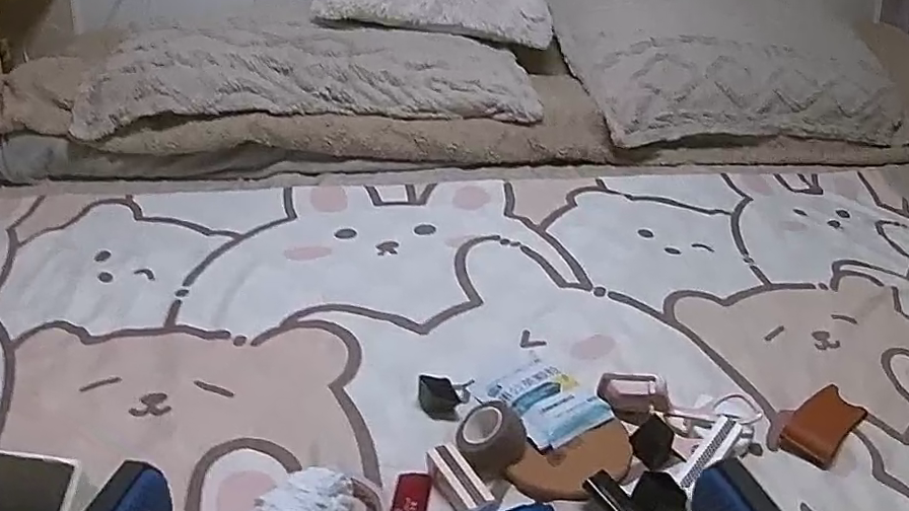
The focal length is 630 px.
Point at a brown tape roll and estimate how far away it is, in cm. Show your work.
Pixel: (491, 437)
Endpoints: (469, 411), (514, 463)
Span in the image = √((514 - 469)² + (463 - 411)²) = 69 px
True span ≈ 4.6 cm
Distance = focal length × true span / span in the image = 630 × 4.6 / 69 = 42.0 cm
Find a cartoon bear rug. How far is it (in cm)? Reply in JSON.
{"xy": [237, 337], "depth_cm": 53.2}
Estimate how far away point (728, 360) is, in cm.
50.2
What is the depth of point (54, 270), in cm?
58.7
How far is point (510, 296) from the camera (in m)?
0.58
